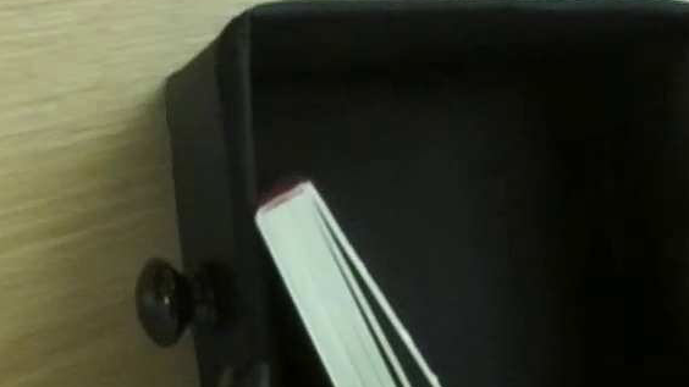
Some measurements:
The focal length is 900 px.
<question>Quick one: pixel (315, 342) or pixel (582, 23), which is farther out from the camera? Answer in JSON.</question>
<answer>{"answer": "pixel (582, 23)"}</answer>
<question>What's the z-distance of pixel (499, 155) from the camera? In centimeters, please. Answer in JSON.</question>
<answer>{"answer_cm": 31.9}</answer>
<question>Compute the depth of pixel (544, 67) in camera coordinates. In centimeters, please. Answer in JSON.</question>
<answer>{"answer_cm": 32.1}</answer>
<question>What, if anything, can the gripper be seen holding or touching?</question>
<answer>No gripper is visible in the photo, and nothing can be seen being held.</answer>
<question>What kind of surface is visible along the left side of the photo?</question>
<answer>A light wood-grained surface</answer>
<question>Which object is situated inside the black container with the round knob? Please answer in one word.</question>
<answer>Book</answer>
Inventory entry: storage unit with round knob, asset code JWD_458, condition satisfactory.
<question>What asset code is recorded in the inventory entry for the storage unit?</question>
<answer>The recorded asset code is JWD_458.</answer>
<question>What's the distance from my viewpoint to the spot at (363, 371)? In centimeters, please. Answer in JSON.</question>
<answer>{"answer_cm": 18.5}</answer>
